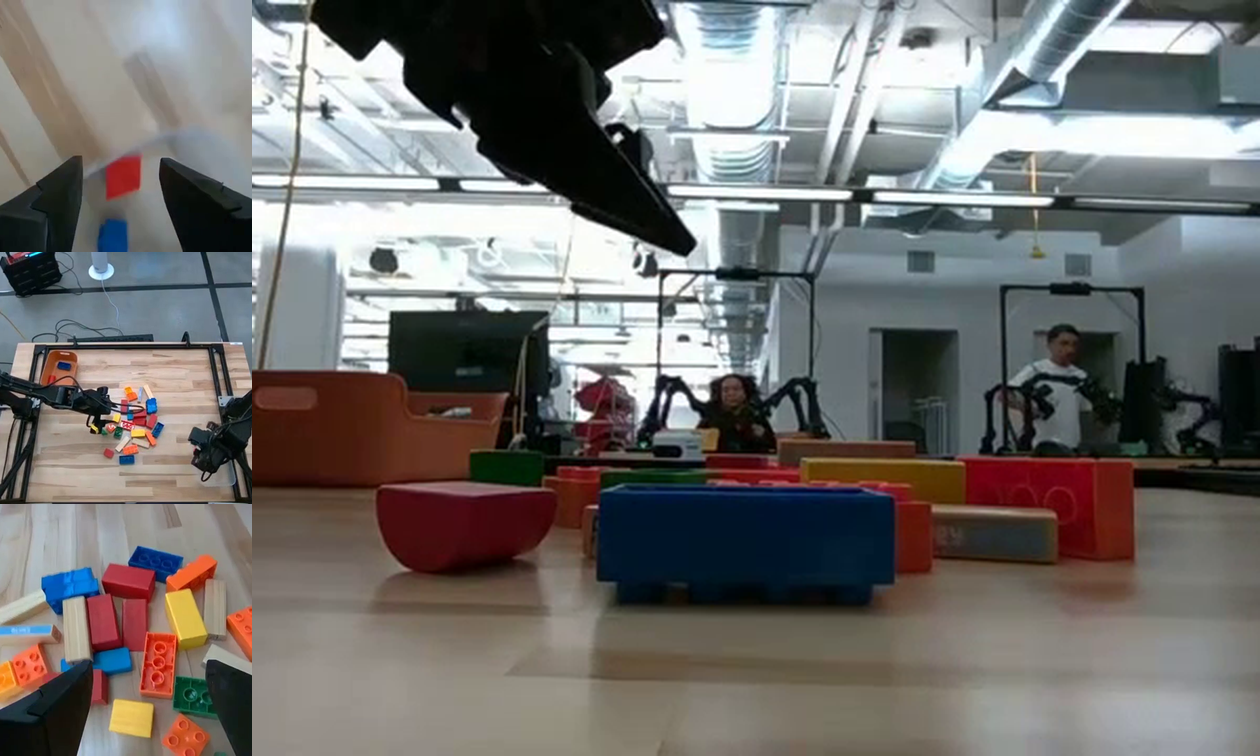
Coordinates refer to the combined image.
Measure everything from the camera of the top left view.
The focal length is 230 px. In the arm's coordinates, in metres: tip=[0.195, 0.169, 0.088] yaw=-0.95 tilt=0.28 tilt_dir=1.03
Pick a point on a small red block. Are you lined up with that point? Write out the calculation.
Small red block: at (123, 176)
Where the gripper would land: (126, 138)
Error right in the picture ≈ -0.002 m
Error up in the picture ≈ -0.034 m
Picture right, in the arm's axes = (cos(yaw), sin(yaw)) = (cos(-0.95), sin(-0.95)) = (0.582, -0.813)
Picture up, in the arm's axes = (-sin(yaw), cos(yaw)) = (0.813, 0.582)
Move = error right × picture right + error up × picture up = -0.002 × (0.582, -0.813) + (-0.034) × (0.813, 0.582) = (-0.029, -0.018) m
Goal = tip + move = (0.195, 0.169) + (-0.029, -0.018) = (0.166, 0.151) m
Length of the move = √((-0.029)² + (-0.018)²) = 0.034 m
Lined up (within 0.02 m)? 0.034 ≥ 0.02, so no
